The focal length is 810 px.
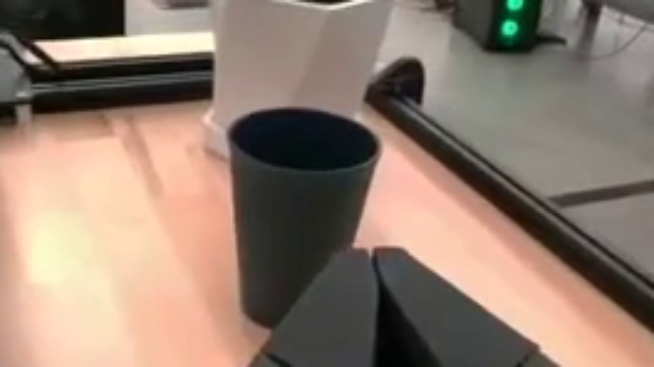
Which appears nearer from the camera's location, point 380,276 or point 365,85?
point 380,276

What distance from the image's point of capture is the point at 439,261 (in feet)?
1.798

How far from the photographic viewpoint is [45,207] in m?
0.551

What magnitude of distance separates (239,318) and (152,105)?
329 millimetres

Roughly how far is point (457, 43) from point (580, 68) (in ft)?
2.093

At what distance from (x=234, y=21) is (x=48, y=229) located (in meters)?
0.199

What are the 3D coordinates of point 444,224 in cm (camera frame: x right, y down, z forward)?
(8.5, 3.0, 59.5)

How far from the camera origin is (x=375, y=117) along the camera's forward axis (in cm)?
77.5

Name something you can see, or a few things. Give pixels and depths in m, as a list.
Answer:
- cup (303, 204): 0.408 m

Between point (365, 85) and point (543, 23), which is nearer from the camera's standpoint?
point (365, 85)

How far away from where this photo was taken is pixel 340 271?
104 mm

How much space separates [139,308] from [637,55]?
14.165 ft

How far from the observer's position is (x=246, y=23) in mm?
580

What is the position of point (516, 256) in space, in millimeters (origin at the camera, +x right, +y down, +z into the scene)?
(131, 50, 566)

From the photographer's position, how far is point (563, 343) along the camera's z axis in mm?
483

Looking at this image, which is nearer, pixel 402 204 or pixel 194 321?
pixel 194 321

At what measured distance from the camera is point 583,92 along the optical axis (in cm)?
369.3

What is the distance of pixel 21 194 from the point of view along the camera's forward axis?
564mm
